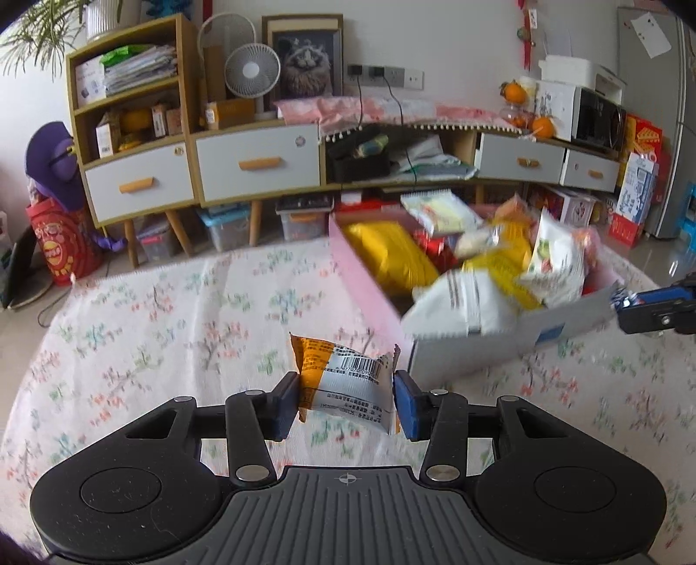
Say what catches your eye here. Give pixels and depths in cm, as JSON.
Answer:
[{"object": "orange packet", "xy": [344, 383], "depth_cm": 13.8}, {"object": "table", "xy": [144, 313], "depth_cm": 27.8}, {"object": "box", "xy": [474, 352], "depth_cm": 20.1}]

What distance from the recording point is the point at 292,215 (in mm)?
1045

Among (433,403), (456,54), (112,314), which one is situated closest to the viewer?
(433,403)

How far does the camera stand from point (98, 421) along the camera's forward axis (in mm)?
177

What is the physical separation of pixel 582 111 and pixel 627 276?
116.0cm

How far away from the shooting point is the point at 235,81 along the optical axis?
815 mm

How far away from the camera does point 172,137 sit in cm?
77.5

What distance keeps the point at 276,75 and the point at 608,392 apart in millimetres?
1105

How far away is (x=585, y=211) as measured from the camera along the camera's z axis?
4.155 ft

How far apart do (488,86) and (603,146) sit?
25.92 inches

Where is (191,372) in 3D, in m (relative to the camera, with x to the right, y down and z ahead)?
(-0.120, 0.055, 0.223)

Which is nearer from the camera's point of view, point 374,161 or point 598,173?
point 374,161

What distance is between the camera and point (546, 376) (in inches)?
8.28

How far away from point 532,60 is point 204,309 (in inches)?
67.31

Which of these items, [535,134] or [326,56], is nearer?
[326,56]

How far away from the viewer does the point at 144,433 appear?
72 millimetres

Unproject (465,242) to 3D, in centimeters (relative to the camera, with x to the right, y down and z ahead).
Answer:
(10.4, -5.2, 27.8)

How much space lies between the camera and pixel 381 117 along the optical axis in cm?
89.6
